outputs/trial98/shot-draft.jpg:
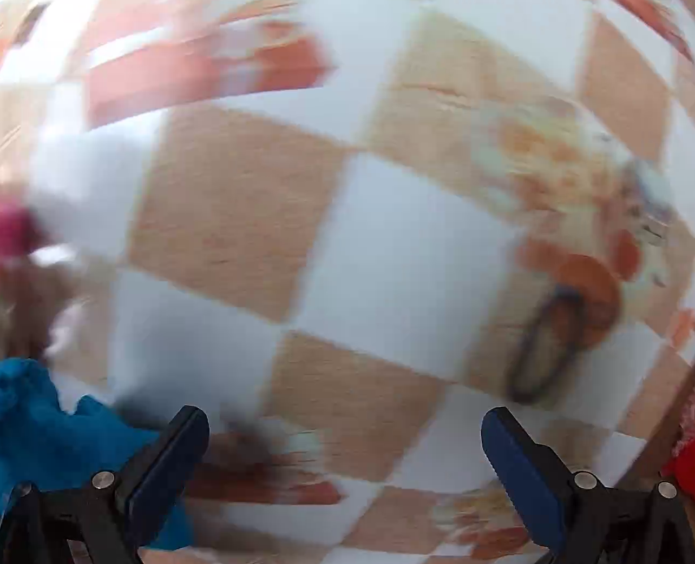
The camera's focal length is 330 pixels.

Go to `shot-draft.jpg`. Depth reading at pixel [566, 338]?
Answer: 0.121 m
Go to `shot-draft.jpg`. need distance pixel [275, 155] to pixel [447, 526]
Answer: 0.205 m
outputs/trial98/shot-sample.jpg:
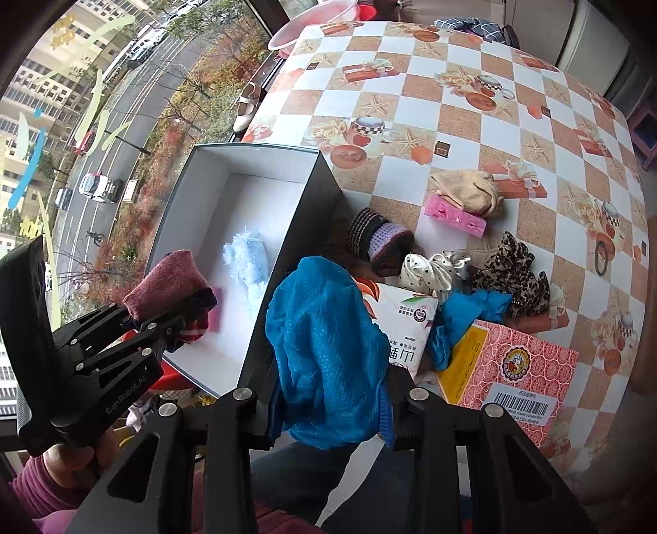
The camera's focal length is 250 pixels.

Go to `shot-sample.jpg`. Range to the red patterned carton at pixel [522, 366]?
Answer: 0.120 m
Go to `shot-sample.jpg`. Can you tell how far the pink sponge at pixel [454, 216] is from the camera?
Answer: 0.238 m
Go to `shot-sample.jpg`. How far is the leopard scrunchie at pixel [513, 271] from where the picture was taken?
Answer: 0.235 m
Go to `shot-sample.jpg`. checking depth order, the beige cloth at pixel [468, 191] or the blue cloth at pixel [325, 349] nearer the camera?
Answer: the blue cloth
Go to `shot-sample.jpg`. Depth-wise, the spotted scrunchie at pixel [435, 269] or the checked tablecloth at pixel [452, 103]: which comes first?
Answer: the spotted scrunchie
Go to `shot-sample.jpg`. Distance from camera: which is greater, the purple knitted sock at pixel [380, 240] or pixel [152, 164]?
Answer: pixel [152, 164]
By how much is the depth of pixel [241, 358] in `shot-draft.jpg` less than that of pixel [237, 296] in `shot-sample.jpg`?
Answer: 0.233 m
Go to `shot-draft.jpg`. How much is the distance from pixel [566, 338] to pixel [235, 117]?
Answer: 0.154 m
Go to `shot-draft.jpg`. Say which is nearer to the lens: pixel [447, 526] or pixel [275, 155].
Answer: pixel [275, 155]
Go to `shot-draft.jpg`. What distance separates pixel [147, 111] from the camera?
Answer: 0.090 m
